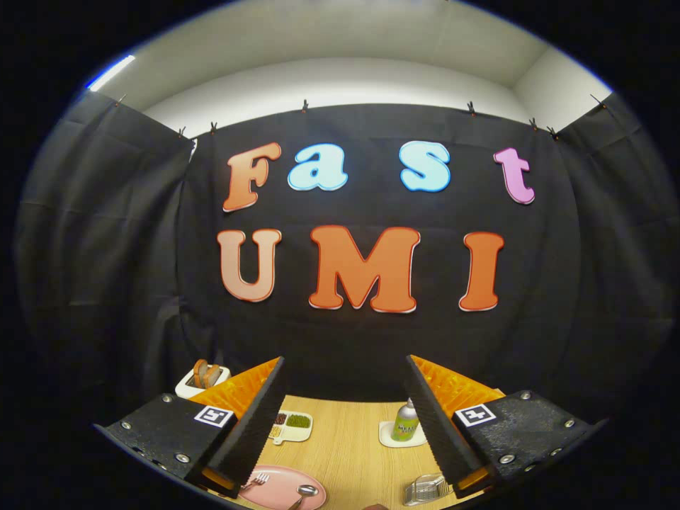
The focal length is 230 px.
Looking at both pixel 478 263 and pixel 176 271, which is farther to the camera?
pixel 176 271

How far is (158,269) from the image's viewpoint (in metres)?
0.819

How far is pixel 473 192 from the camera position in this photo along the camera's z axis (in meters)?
0.693

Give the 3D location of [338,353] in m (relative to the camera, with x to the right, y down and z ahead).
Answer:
(-0.006, 0.397, 0.755)

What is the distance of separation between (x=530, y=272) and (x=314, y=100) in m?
1.303

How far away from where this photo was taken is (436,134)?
28.88 inches

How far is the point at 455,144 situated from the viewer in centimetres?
71.7

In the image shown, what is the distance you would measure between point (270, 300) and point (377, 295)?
39.2cm

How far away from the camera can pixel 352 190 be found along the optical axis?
782 mm

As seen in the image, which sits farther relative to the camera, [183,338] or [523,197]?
[183,338]

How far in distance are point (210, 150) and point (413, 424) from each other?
1.485 metres

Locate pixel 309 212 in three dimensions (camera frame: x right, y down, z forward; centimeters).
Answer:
(-11.0, -17.6, 81.1)

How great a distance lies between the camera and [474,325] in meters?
0.669

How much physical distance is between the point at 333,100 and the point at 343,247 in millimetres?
858

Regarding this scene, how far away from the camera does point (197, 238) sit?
93.0 cm

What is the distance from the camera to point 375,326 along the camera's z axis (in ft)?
2.414

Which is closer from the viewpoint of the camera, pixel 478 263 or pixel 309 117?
pixel 478 263
